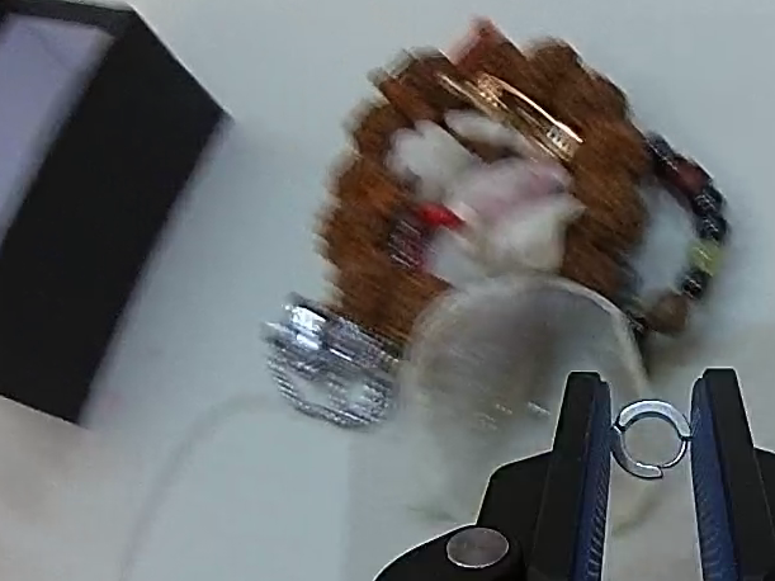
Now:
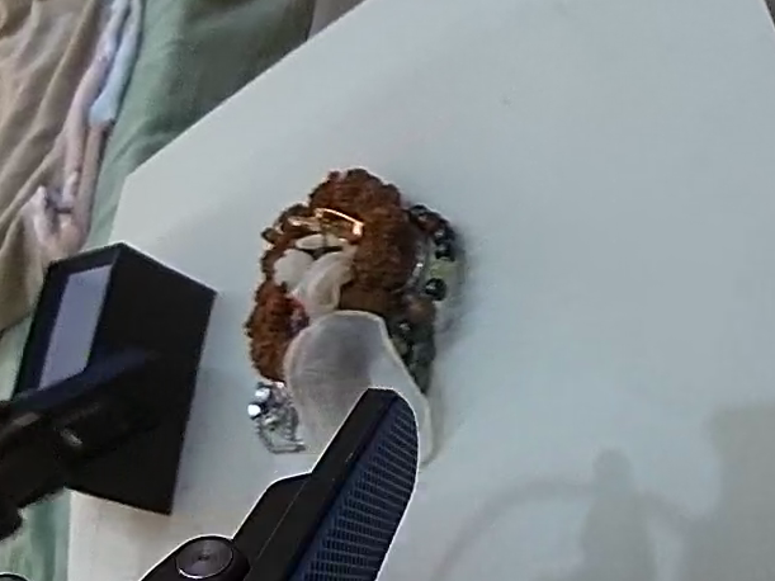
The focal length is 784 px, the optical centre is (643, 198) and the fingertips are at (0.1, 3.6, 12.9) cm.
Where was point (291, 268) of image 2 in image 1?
[430, 157]
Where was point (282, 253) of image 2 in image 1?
[410, 123]
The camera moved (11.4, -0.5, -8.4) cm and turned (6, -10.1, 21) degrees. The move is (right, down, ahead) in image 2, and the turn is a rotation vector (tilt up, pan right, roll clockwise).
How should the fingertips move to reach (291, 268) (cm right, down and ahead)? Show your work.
Same point in image 1: (430, 157)
Lens distortion: too large to triangulate
Depth by eye ~ 27.8 cm
Right of the camera ~ -13.5 cm
Down from the camera ~ 2.7 cm
Offset = (right, down, depth) - fingertips = (-13.5, 2.7, 27.8) - (0.1, 3.6, 12.9) = (-13.6, -0.9, 14.9) cm
Would closing now pinch that exact spot? no
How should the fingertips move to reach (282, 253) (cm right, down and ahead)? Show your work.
Same point in image 1: (410, 123)
Lens distortion: too large to triangulate
Depth by eye ~ 29.5 cm
Right of the camera ~ -14.7 cm
Down from the camera ~ 2.2 cm
Offset = (right, down, depth) - fingertips = (-14.7, 2.2, 29.5) - (0.1, 3.6, 12.9) = (-14.8, -1.4, 16.6) cm
Would closing now pinch that exact spot? no
